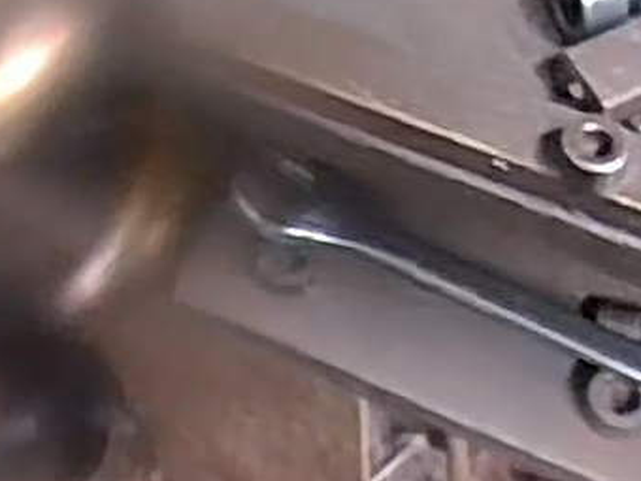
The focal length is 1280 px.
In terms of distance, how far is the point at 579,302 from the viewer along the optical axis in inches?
14.22

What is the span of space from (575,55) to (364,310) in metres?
0.134

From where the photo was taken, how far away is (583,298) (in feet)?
1.187

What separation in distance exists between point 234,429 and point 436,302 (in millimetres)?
619

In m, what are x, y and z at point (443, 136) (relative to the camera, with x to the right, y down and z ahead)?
(0.023, -0.020, 0.240)

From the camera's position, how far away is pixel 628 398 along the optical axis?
34.2 centimetres

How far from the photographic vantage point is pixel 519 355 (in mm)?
357

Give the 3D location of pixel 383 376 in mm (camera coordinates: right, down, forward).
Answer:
(18, 38, 362)

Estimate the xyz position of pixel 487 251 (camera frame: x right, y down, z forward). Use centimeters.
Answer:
(4.8, 0.3, 36.9)

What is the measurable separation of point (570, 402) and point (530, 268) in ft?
0.132

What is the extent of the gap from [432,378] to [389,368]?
1.2 centimetres

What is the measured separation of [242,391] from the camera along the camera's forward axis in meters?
0.903

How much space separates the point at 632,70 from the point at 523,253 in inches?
5.04

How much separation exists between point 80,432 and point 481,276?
0.920 metres

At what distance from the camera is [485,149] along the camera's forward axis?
0.783 ft

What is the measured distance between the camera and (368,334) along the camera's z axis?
364 mm

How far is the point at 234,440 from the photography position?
3.219 ft

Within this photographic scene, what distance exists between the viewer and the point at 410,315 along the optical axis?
0.363 meters
